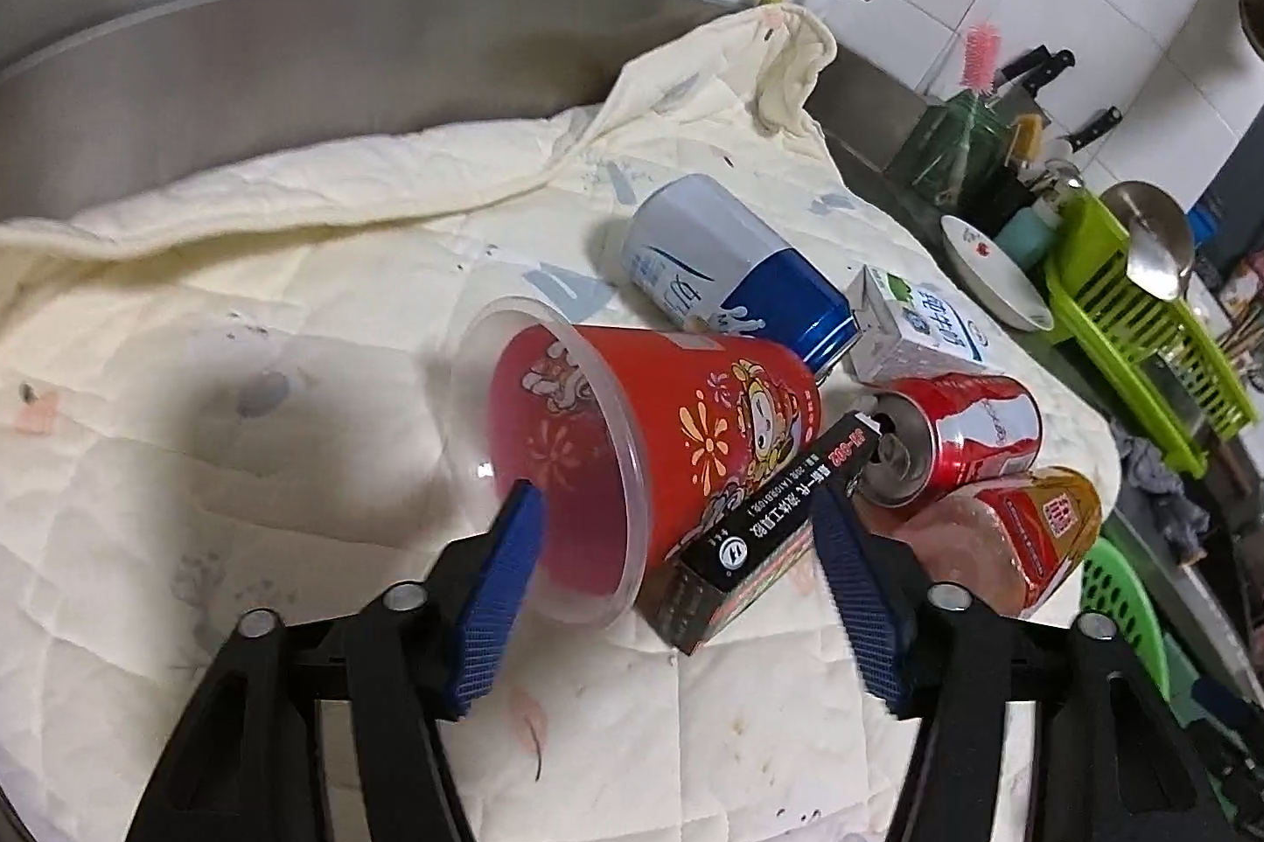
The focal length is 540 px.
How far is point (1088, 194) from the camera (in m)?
0.49
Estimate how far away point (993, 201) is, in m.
0.69
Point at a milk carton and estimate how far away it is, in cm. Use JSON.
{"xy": [918, 330], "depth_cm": 28.6}
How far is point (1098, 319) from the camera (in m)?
0.52
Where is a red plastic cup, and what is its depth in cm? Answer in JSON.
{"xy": [641, 435], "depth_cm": 11.8}
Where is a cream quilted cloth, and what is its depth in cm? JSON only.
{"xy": [238, 330], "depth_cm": 15.8}
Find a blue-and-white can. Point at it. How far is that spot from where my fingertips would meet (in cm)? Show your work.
Where the fingertips would meet: pixel (678, 493), depth ≈ 13.1 cm
Blue-and-white can: pixel (729, 276), depth ≈ 22.7 cm
Ahead = object depth - fingertip depth = 22.7 - 13.1 = 9.6 cm
Right of the fingertips ≈ 2.2 cm
Down from the fingertips ≈ -6.7 cm
Straight-line distance = √(ahead² + right² + down²) = √(9.6² + 2.2² + (-6.7)²) = 11.9 cm
